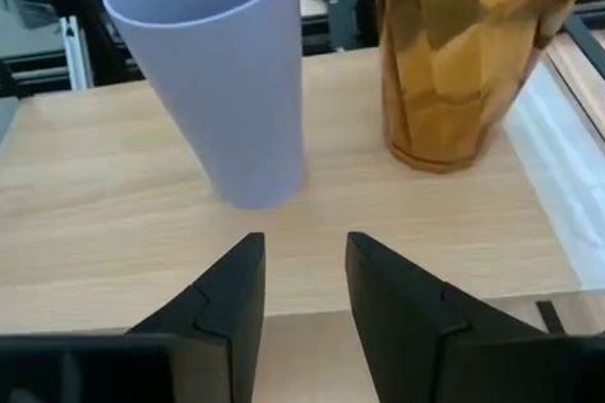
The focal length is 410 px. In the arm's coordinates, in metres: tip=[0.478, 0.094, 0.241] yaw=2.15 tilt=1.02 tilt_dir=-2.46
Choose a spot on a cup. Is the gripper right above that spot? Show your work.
Cup: at (201, 0)
Where the gripper would land: (332, 353)
Error right in the picture: about -0.044 m
Error up in the picture: about 0.132 m
Picture right, in the arm's axes = (cos(yaw), sin(yaw)) = (cos(2.15), sin(2.15)) = (-0.547, 0.837)
Picture up, in the arm's axes = (-sin(yaw), cos(yaw)) = (-0.837, -0.547)
Move = error right * picture right + error up * picture up = -0.044 * (-0.547, 0.837) + 0.132 * (-0.837, -0.547) = (-0.086, -0.109) m
Goal = tip + move = (0.478, 0.094) + (-0.086, -0.109) = (0.392, -0.015) m
Length of the move = sqrt((-0.086)^2 + (-0.109)^2) = 0.139 m
Lined up (within 0.02 m)? 0.139 >= 0.02, so no
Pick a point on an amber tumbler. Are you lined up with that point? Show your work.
Amber tumbler: at (475, 0)
Where the gripper would land: (332, 353)
Error right in the picture: about 0.067 m
Error up in the picture: about 0.094 m
Picture right, in the arm's axes = (cos(yaw), sin(yaw)) = (cos(2.15), sin(2.15)) = (-0.547, 0.837)
Picture up, in the arm's axes = (-sin(yaw), cos(yaw)) = (-0.837, -0.547)
Move = error right * picture right + error up * picture up = 0.067 * (-0.547, 0.837) + 0.094 * (-0.837, -0.547) = (-0.115, 0.005) m
Goal = tip + move = (0.478, 0.094) + (-0.115, 0.005) = (0.363, 0.099) m
Length of the move = sqrt((-0.115)^2 + 0.005^2) = 0.115 m
Lined up (within 0.02 m)? 0.115 >= 0.02, so no
